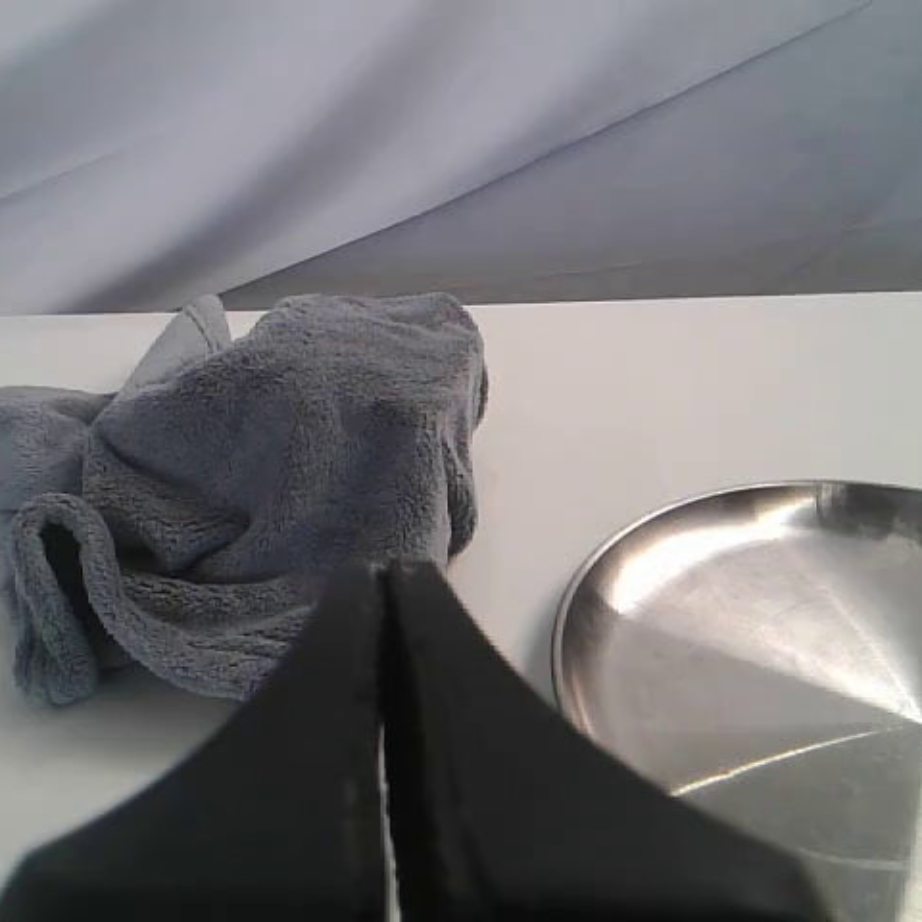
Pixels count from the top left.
[request] How much reach is still needed along the approach axis to get level with the towel at pixel (256, 483)? A rough figure will do.
[reply] Close to 240 mm.
[request] Which way is the towel at pixel (256, 483), left or right of the gripper jaws?
[reply] Looks like left.
